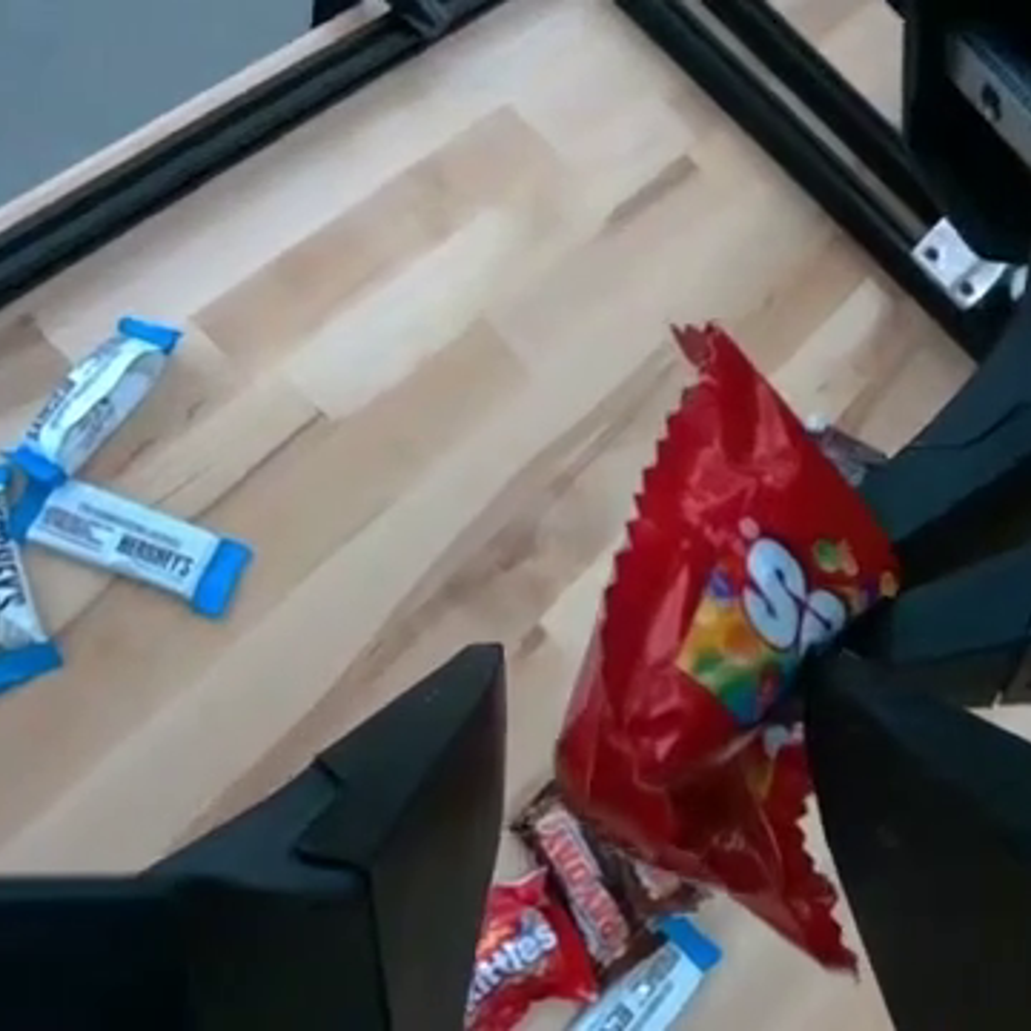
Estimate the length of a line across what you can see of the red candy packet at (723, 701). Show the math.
Actual size ≈ 5.9 cm
Opposite edges: (702, 883), (761, 374)
Apparent size = √((761 - 702)² + (883 - 374)²) = 512 px
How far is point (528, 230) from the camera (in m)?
0.509
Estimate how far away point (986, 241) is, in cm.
17.2
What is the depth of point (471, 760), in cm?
8.2
